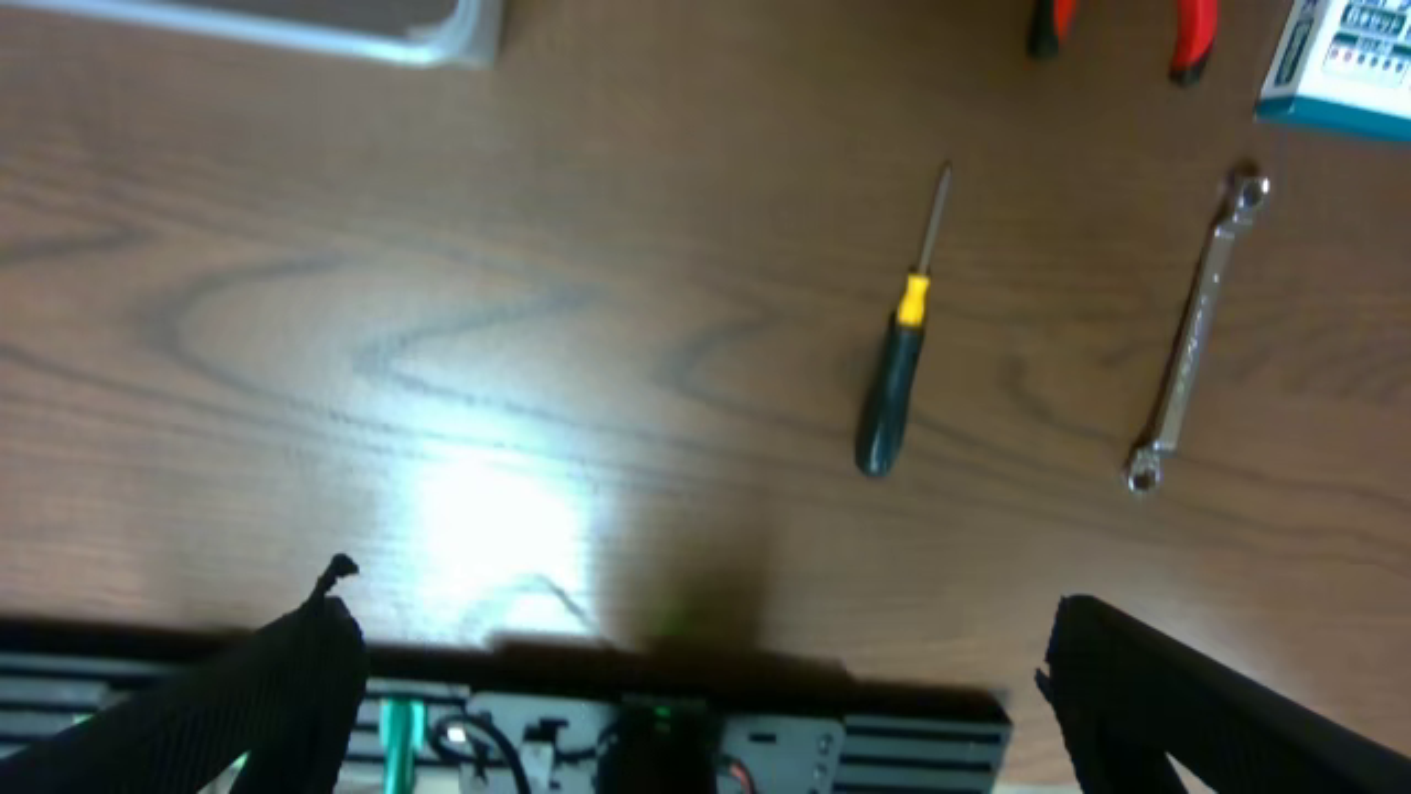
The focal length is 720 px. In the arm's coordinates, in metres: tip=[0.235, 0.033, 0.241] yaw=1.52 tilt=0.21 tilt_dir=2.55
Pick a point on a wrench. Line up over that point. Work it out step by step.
Wrench: pixel (1251, 188)
Spot straight below the gripper: (643, 332)
Error right in the image ≈ 0.292 m
Error up in the image ≈ 0.071 m
Image right, in the arm's axes = (cos(yaw), sin(yaw)) = (cos(1.52), sin(1.52)) = (0.051, 0.999)
Image up, in the arm's axes = (-sin(yaw), cos(yaw)) = (-0.999, 0.051)
Move = error right · image right + error up · image up = 0.292 · (0.051, 0.999) + 0.071 · (-0.999, 0.051) = (-0.056, 0.295) m
New position = tip + move = (0.235, 0.033) + (-0.056, 0.295) = (0.179, 0.328) m
Distance to move = √((-0.056)² + 0.295²) = 0.300 m
Lined up already (within 0.02 m)? 0.300 ≥ 0.02, so no
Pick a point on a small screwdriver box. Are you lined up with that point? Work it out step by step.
Small screwdriver box: pixel (1339, 73)
Spot straight below the gripper: (643, 332)
Error right in the image ≈ 0.306 m
Error up in the image ≈ 0.119 m
Image right, in the arm's axes = (cos(yaw), sin(yaw)) = (cos(1.52), sin(1.52)) = (0.051, 0.999)
Image up, in the arm's axes = (-sin(yaw), cos(yaw)) = (-0.999, 0.051)
Move = error right · image right + error up · image up = 0.306 · (0.051, 0.999) + 0.119 · (-0.999, 0.051) = (-0.103, 0.312) m
New position = tip + move = (0.235, 0.033) + (-0.103, 0.312) = (0.132, 0.345) m
Distance to move = √((-0.103)² + 0.312²) = 0.329 m
Lined up (within 0.02 m)? 0.329 ≥ 0.02, so no
